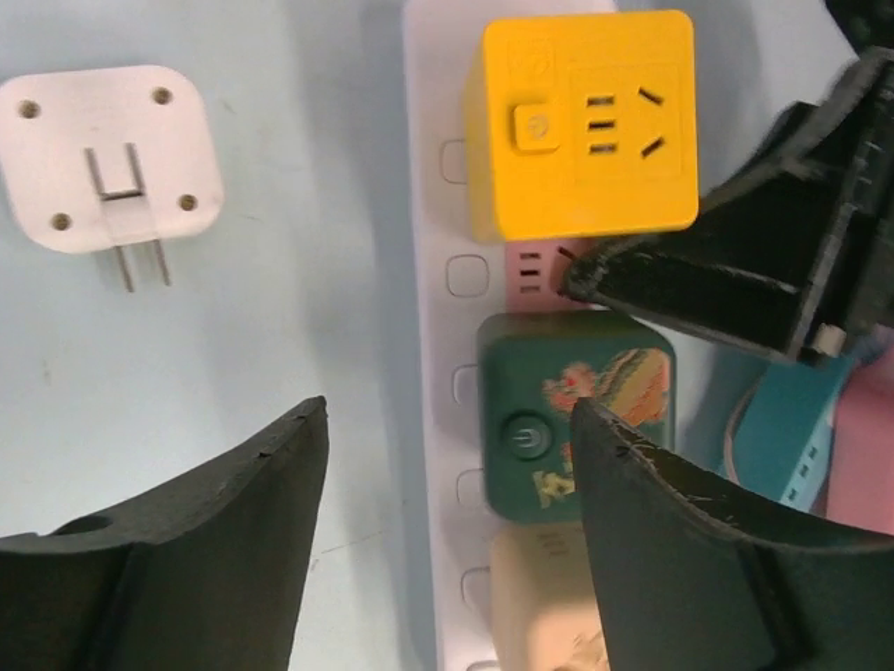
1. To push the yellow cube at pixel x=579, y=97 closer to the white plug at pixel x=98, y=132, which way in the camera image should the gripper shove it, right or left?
Left.
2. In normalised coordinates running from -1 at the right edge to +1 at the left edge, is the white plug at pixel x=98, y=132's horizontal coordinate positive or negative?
Positive.
